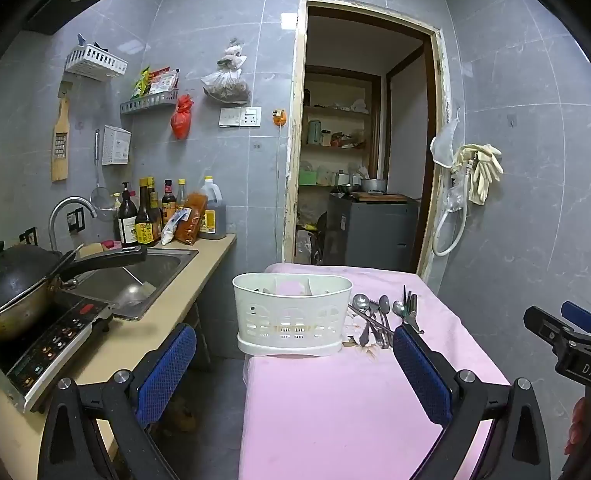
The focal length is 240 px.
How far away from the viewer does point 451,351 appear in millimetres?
354

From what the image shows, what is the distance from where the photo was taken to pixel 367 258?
142.9 cm

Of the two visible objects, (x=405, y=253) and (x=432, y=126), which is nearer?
(x=432, y=126)

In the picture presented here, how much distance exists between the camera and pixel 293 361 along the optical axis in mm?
350

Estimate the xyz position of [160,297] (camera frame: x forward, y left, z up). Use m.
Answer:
(0.477, 0.315, -0.128)

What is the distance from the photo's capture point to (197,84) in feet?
2.602

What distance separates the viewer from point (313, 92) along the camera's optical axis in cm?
198.2

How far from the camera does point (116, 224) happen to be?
76.5cm

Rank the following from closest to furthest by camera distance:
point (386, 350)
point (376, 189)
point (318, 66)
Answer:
point (386, 350)
point (376, 189)
point (318, 66)

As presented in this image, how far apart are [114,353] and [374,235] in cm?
137.8

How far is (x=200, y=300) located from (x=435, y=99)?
1.545 metres

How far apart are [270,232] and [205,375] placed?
0.825m

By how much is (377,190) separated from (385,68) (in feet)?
4.482

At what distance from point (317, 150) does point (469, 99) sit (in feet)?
5.021

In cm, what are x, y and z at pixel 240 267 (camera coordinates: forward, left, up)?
(103.5, 24.6, -12.1)

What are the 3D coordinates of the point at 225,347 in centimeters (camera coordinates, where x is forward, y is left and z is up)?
(115.4, 38.3, -57.7)

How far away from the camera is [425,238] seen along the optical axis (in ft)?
3.499

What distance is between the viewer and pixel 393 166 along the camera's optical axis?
6.024ft

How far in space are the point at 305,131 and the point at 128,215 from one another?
5.798ft

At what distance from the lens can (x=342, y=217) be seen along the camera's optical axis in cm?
146.8

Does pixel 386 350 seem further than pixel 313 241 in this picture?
No

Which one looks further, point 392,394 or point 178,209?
point 178,209

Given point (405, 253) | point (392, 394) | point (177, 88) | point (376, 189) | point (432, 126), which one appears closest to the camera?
point (392, 394)
